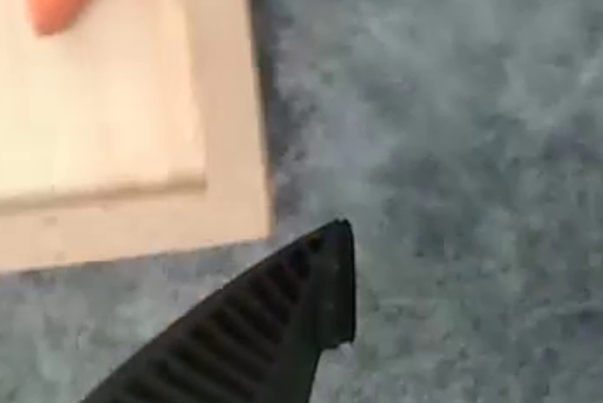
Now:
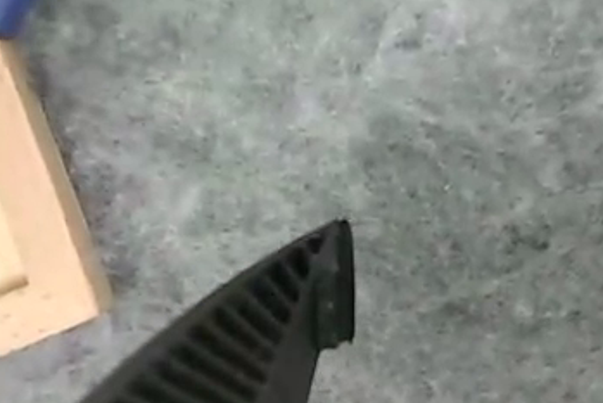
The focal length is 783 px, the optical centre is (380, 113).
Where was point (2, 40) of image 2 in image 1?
out of view
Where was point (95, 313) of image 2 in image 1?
[263, 234]
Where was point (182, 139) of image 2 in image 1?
[377, 82]
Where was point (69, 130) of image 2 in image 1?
[276, 46]
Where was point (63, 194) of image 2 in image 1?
[258, 109]
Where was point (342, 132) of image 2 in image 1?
[538, 116]
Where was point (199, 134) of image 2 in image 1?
[397, 82]
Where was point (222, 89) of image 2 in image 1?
[429, 41]
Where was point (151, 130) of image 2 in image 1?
[349, 64]
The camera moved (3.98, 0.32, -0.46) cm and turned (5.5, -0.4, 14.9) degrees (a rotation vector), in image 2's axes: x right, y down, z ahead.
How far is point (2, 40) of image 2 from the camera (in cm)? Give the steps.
Same point in image 1: out of view, so can't triangulate
Estimated depth ≈ 14.4 cm
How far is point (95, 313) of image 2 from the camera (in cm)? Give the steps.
Same point in image 1: (263, 234)
Lens distortion: small
Corrected for the turn = (263, 234) rotated by (-5.5, 0.4, -14.9) degrees = (312, 337)
Disparity in x = 312 - 95 = 217 px
Pixels from centre = 312 - 380 = -68 px
Depth = (focal length × move right - pixels from centre × move ahead) / disparity = (783 × 3.98 - (-68) × (-0.46)) / 217 = (3116.34 - 31.28) / 217 = 3085.06 / 217 = 14.2 cm
